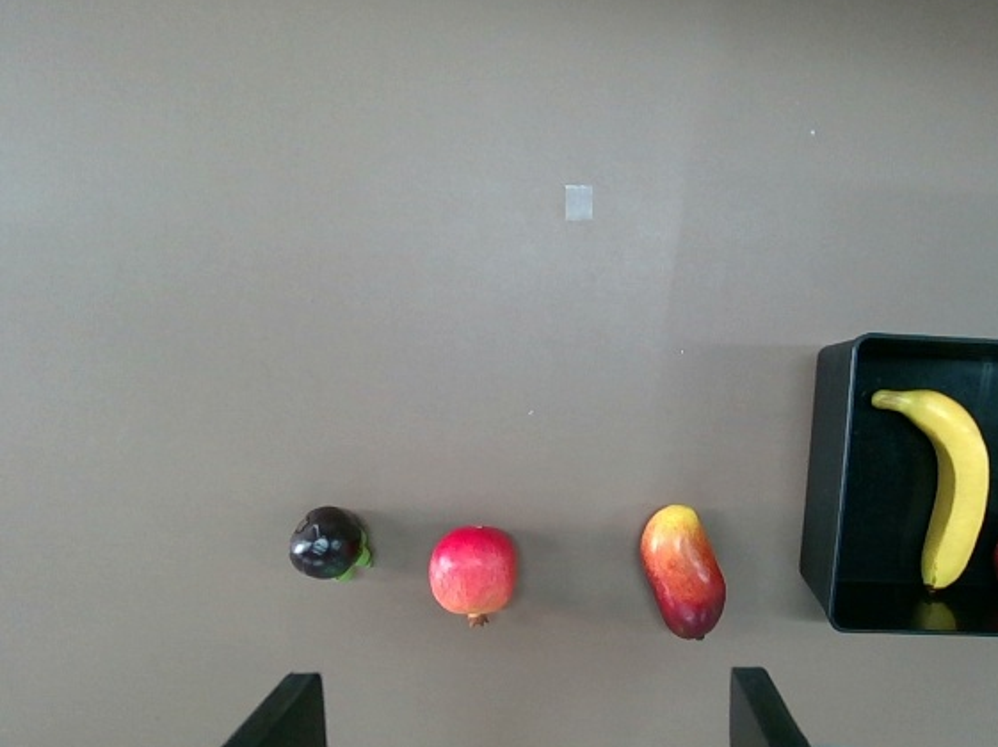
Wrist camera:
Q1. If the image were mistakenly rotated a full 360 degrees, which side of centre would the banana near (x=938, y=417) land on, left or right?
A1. right

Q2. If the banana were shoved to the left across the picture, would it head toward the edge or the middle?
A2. the middle

